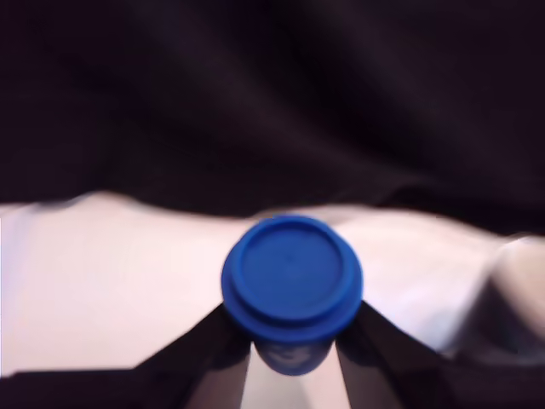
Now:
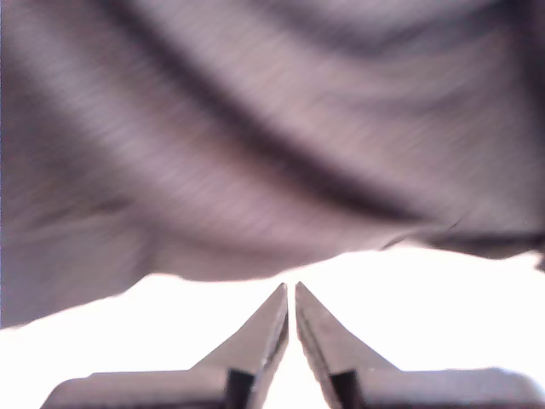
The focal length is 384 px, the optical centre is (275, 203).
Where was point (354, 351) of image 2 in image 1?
on the gripper
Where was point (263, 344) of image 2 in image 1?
on the gripper
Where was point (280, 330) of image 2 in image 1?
on the gripper
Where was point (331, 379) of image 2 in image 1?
on the gripper
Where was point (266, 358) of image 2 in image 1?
on the gripper
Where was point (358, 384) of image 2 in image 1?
on the gripper
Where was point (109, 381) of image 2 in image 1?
on the gripper
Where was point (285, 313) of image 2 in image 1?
on the gripper
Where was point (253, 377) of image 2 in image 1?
on the gripper
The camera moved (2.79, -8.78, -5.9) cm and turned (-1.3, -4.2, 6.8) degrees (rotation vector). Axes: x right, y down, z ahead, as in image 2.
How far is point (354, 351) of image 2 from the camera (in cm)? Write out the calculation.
Same point in image 1: it moves with the camera, so can't triangulate
Estimated depth ≈ 8.5 cm
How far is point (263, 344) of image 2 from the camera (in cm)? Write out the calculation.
Same point in image 1: it moves with the camera, so can't triangulate
Estimated depth ≈ 8.8 cm
